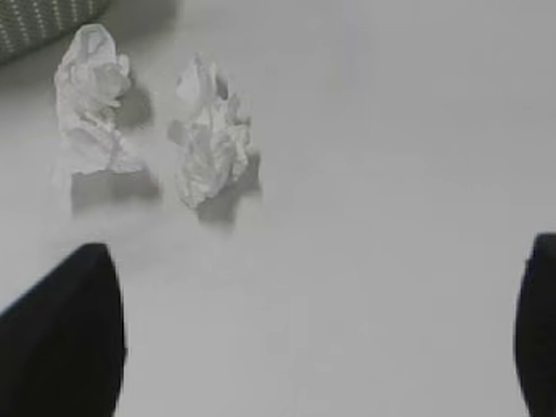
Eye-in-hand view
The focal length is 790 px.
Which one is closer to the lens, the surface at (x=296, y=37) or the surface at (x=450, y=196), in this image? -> the surface at (x=450, y=196)
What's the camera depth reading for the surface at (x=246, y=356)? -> 356 millimetres.
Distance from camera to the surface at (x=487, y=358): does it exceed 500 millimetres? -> nope
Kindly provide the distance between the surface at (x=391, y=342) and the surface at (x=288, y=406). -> Roughly 53 millimetres in a straight line.
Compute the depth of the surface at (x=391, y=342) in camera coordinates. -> It's about 355 millimetres away.
